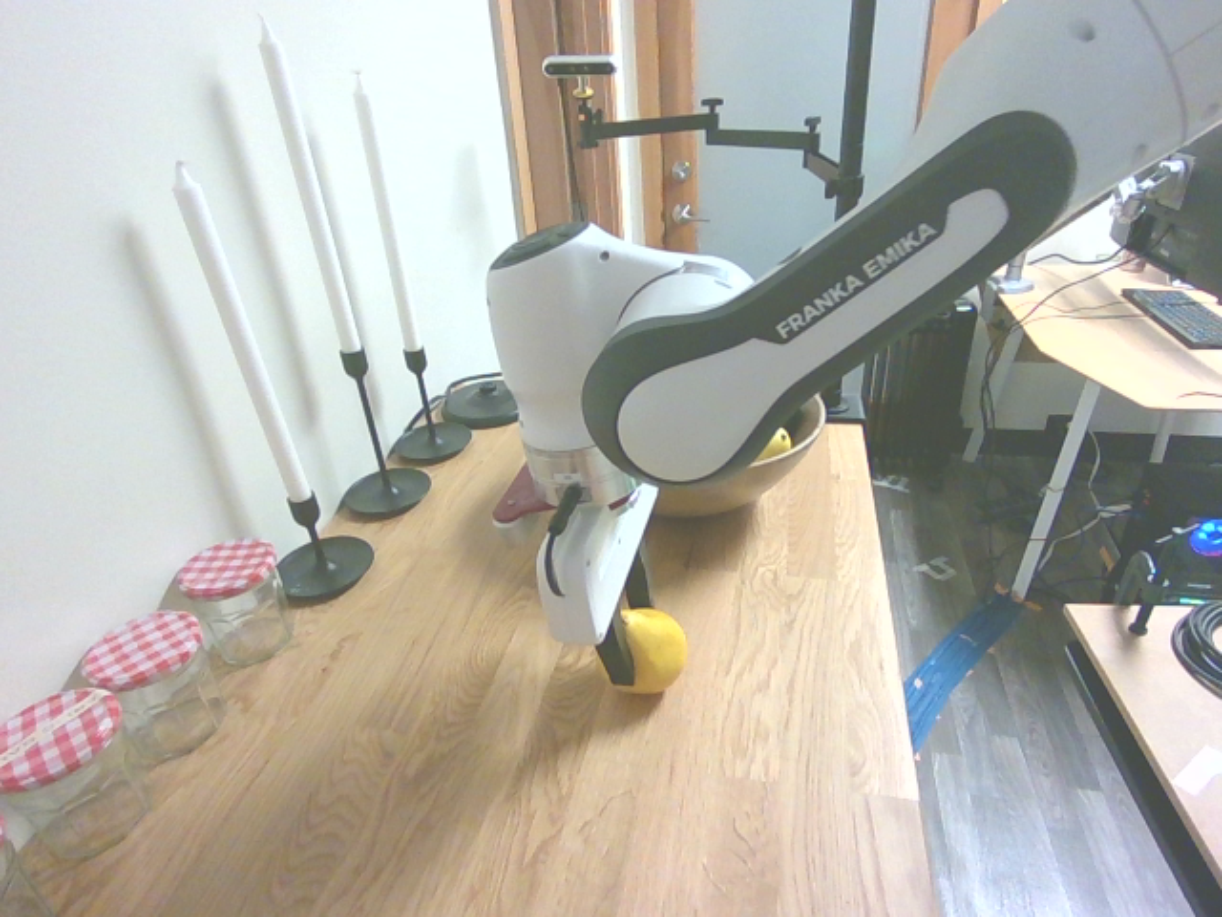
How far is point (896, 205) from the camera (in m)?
0.335
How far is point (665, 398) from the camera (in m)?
0.368
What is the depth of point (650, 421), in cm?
37.4
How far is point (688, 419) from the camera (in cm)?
37.0
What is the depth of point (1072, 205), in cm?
34.6
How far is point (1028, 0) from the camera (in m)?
0.352
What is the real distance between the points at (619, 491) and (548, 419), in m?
0.071
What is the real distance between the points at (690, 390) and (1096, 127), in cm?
21.3
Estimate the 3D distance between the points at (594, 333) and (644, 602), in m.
0.271
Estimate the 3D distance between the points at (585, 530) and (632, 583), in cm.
15.4
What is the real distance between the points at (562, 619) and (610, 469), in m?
0.104
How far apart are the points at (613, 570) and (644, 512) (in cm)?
8.8
